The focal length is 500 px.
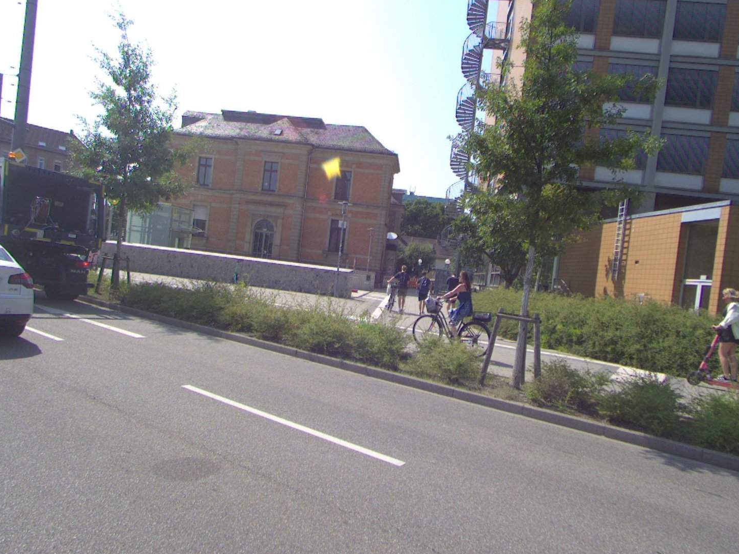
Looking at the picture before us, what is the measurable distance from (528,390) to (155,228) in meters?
32.1

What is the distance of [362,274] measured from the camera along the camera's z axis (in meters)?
35.0

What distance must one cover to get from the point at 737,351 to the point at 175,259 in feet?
76.1

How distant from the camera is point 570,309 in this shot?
13.7 meters

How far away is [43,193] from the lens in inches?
471

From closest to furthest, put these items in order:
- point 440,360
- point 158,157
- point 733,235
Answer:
point 440,360, point 158,157, point 733,235

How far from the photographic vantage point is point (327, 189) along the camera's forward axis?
140ft

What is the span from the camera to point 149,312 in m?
11.8

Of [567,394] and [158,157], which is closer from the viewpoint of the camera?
[567,394]

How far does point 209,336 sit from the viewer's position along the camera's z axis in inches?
398

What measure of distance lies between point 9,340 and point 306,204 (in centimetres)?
3613

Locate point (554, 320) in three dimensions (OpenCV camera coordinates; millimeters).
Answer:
(4985, 1129, 13668)

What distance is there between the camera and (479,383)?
7673 mm

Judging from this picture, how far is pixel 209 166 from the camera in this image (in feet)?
143

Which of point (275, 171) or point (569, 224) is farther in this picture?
point (275, 171)

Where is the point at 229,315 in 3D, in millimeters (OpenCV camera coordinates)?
(-2976, 784, 10561)

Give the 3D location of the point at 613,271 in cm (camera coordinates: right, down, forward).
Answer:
(1152, -23, 2404)

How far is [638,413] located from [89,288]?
39.7ft

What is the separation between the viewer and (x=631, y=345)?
11779 mm

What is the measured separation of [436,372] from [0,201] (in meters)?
10.5

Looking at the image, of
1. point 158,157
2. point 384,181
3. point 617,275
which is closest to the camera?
point 158,157

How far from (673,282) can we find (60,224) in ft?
69.0

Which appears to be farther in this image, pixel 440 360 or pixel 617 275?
pixel 617 275
